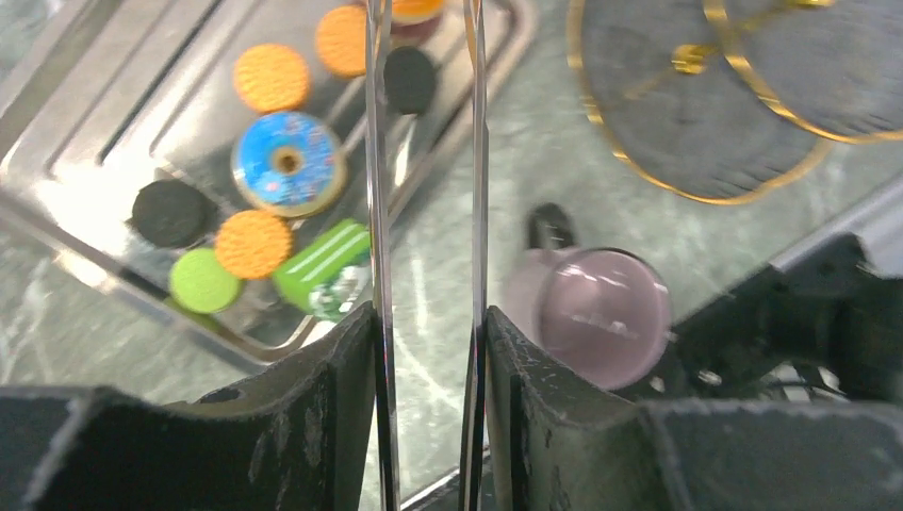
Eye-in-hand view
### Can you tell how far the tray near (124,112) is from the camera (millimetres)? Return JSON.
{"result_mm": 309}

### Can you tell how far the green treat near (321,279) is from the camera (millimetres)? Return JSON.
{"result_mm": 291}

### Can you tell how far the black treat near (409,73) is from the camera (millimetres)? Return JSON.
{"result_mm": 329}

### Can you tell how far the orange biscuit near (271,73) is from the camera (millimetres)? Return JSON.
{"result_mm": 313}

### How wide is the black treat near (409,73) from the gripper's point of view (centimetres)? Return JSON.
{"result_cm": 3.7}

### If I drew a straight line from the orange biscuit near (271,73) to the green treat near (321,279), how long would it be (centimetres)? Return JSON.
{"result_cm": 14.7}

